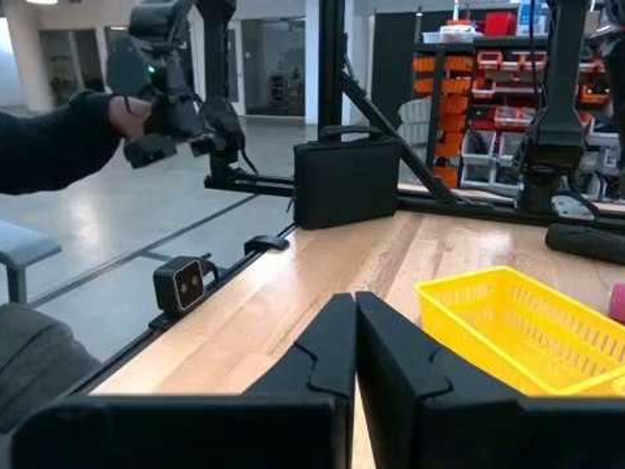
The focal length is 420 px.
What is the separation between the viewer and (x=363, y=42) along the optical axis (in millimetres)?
3537

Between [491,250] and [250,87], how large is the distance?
4579 millimetres

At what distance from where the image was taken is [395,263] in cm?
57.2

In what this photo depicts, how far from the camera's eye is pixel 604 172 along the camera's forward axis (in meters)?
2.03

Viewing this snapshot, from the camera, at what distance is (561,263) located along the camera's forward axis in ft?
1.89

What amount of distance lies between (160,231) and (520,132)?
2.17m

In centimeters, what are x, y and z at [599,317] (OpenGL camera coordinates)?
(24.1, -6.9, -35.1)

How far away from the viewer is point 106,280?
207.1cm

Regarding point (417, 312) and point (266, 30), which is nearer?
point (417, 312)

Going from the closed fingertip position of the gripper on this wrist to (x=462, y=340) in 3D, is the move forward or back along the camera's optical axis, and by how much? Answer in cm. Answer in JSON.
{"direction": "forward", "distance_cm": 24.2}

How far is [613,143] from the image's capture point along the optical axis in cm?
195.2

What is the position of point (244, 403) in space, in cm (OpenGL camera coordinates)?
(-0.5, -1.3, -3.3)

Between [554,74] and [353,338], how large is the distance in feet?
2.27

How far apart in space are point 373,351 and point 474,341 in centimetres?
29.2

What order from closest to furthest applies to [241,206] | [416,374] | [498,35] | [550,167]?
[416,374] → [550,167] → [498,35] → [241,206]

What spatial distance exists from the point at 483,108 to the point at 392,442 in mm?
2563

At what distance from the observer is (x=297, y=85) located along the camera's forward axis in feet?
15.19

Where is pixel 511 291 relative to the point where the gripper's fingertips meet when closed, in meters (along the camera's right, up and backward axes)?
(0.197, -0.040, -0.330)

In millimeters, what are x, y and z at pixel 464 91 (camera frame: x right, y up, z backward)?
(848, 797, -2356)

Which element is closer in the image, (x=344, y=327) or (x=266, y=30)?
(x=344, y=327)

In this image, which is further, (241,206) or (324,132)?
(241,206)

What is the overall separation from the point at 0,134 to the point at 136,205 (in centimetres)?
277.4

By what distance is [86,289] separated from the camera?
1978 millimetres

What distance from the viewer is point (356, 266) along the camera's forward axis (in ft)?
1.84

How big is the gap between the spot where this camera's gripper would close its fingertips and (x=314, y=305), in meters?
0.36

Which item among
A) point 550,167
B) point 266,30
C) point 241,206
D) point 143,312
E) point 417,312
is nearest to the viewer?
point 417,312

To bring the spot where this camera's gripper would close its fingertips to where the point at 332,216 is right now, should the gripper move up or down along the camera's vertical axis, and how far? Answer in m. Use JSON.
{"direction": "up", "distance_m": 0.048}
